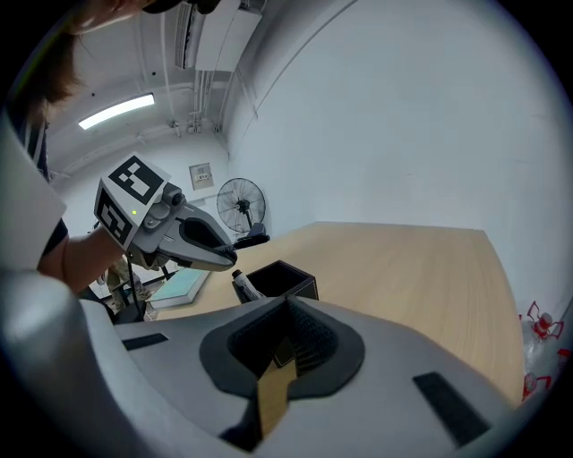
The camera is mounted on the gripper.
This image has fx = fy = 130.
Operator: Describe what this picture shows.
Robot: A wide-angle view from a gripper shows a wooden-topped table with a small black open box on it, another hand-held gripper with black-and-white markers to the left, and a fan by a white wall behind.
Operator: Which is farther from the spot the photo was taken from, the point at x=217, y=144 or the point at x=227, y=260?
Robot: the point at x=217, y=144
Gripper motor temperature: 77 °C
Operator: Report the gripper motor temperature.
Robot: The gripper motor temperature is 77 °C.
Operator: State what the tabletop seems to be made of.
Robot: It seems to be made of light-coloured wood or a wood-look laminate.
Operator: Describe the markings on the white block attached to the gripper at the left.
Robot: It has square black-and-white fiducial patterns on its faces.
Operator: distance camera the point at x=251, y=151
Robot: 1.693 m
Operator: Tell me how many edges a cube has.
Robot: Twelve edges
